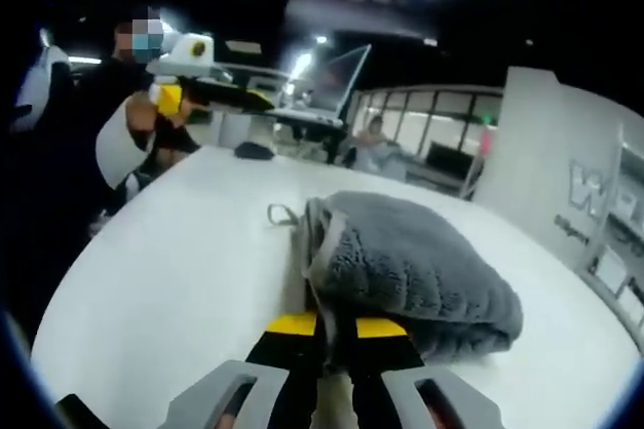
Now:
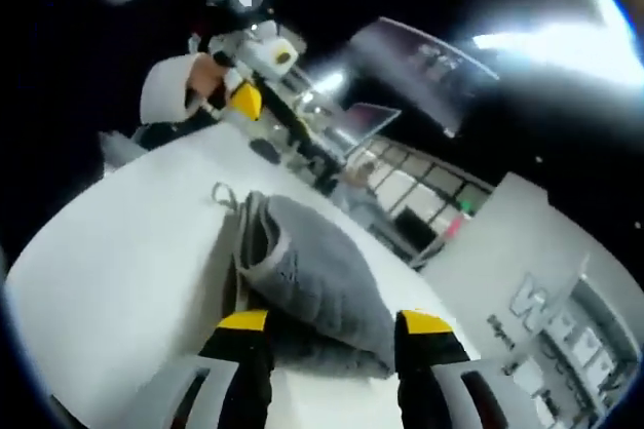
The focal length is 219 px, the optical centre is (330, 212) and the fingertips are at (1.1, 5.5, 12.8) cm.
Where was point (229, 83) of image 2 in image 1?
[153, 98]
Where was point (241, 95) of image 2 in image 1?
[162, 99]
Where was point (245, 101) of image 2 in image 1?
[166, 100]
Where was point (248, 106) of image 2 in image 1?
[169, 104]
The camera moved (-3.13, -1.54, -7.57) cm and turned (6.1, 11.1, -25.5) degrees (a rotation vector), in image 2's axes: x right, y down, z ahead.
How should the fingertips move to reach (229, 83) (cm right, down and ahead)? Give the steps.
Same point in image 1: (153, 98)
Lens distortion: too large to triangulate
Depth by eye: about 19.9 cm
Right of the camera: about -11.6 cm
Down from the camera: about -14.9 cm
Offset = (right, down, depth) - fingertips = (-11.6, -14.9, 19.9) - (1.1, 5.5, 12.8) = (-12.7, -20.4, 7.1) cm
Would the fingertips close on that exact spot? no
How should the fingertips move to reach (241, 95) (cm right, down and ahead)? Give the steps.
Same point in image 1: (162, 99)
Lens distortion: too large to triangulate
Depth by eye: about 18.9 cm
Right of the camera: about -9.2 cm
Down from the camera: about -12.1 cm
Offset = (right, down, depth) - fingertips = (-9.2, -12.1, 18.9) - (1.1, 5.5, 12.8) = (-10.3, -17.6, 6.1) cm
Would the fingertips close on that exact spot? no
